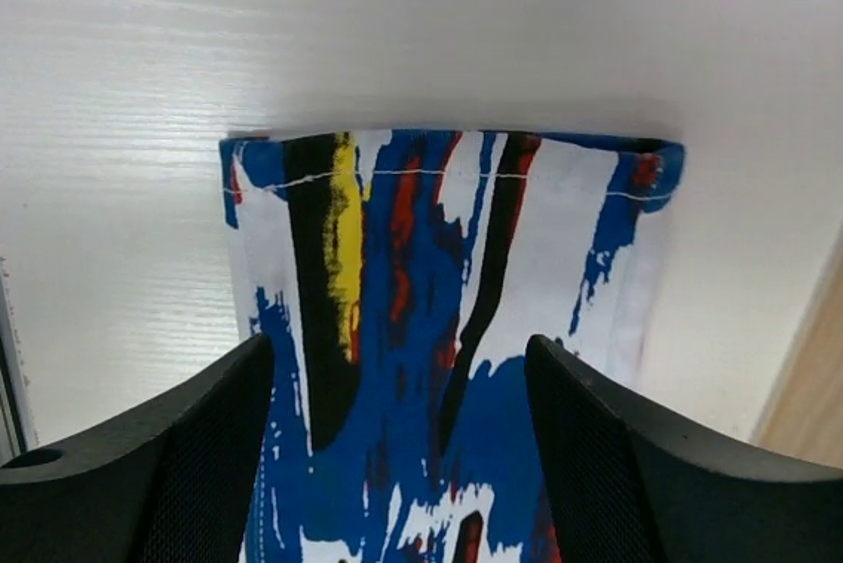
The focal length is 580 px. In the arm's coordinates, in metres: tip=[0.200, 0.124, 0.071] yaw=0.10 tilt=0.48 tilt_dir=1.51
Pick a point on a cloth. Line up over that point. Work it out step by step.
Cloth: pixel (438, 266)
Going straight down, the gripper lands at: (383, 265)
Error right in the picture ≈ 0.020 m
Error up in the picture ≈ -0.001 m
Picture right, in the arm's axes = (cos(yaw), sin(yaw)) = (cos(0.10), sin(0.10)) = (0.995, 0.100)
Picture up, in the arm's axes = (-sin(yaw), cos(yaw)) = (-0.100, 0.995)
Move = error right · picture right + error up · picture up = 0.020 · (0.995, 0.100) + (-0.001) · (-0.100, 0.995) = (0.020, 0.001) m
Target = tip + move = (0.200, 0.124) + (0.020, 0.001) = (0.220, 0.125) m
Distance to move = √(0.020² + 0.001²) = 0.02002 m
Lined up before moving (within 0.02 m)? 0.02002 ≥ 0.02, so no
